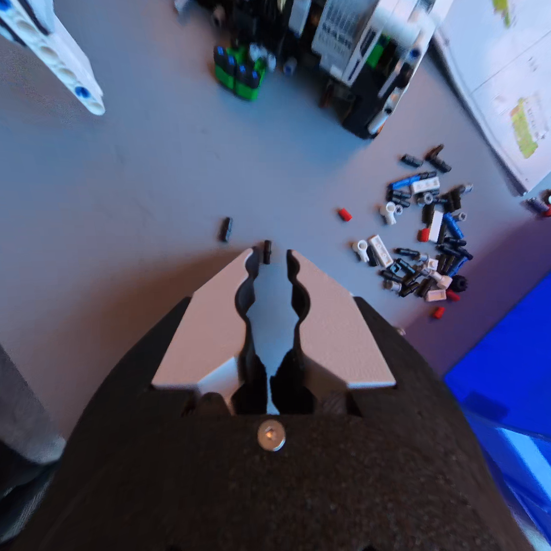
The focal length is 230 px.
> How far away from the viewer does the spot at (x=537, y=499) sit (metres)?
0.136 m
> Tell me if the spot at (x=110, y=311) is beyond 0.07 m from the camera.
Yes
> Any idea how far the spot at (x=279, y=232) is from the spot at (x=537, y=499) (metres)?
0.224 m
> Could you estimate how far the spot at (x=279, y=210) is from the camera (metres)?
0.165 m
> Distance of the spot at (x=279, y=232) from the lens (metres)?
0.164 m
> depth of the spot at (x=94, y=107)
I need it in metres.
0.119 m
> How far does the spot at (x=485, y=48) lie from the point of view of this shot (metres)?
0.193 m
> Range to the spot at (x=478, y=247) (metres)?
0.192 m
